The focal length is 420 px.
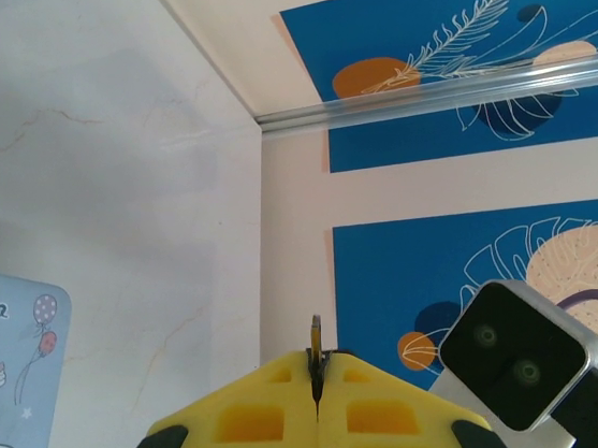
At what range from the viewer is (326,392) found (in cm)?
7.3

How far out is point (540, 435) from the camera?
16.2 centimetres

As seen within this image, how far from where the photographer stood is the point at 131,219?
449 millimetres

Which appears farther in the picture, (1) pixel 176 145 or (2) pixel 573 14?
(2) pixel 573 14

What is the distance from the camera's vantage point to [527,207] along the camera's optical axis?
2.332 ft

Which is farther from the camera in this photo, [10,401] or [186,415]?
[10,401]

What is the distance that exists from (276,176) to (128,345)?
513 mm

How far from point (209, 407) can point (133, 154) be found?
43.9 cm

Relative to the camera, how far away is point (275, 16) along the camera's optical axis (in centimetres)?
62.4

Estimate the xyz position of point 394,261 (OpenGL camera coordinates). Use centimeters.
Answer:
(17.2, -6.7, -75.5)

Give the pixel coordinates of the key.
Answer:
(316, 334)

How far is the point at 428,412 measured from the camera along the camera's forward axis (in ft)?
0.217

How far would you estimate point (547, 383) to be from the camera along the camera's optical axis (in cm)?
14.3

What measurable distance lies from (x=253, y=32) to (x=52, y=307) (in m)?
0.535

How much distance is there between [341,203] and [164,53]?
0.414 meters

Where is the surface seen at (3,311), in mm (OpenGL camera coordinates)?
(-155, -46, -226)

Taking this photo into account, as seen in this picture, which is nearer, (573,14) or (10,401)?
(10,401)

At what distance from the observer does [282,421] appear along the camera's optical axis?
0.070 m
